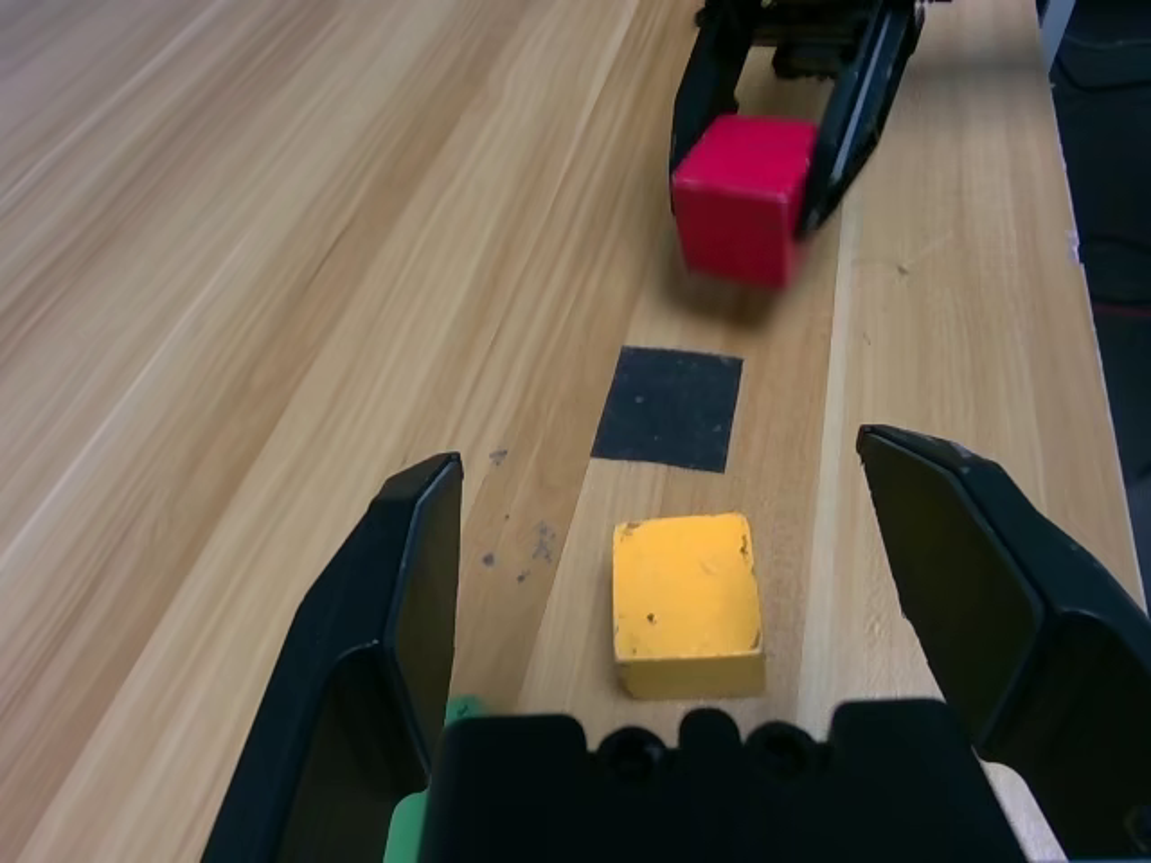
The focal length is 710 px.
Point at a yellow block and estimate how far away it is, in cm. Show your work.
Position in the image: (686, 594)
Opposite edges: (682, 519), (691, 696)
Apparent span = sqrt((691 - 682)^2 + (696 - 519)^2) = 177 px
Real span: about 5.1 cm
Depth = focal length * real span / apparent span = 710 * 5.1 / 177 = 20.5 cm
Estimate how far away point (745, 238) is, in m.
0.24
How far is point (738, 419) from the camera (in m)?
0.27
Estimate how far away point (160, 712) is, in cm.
23.1
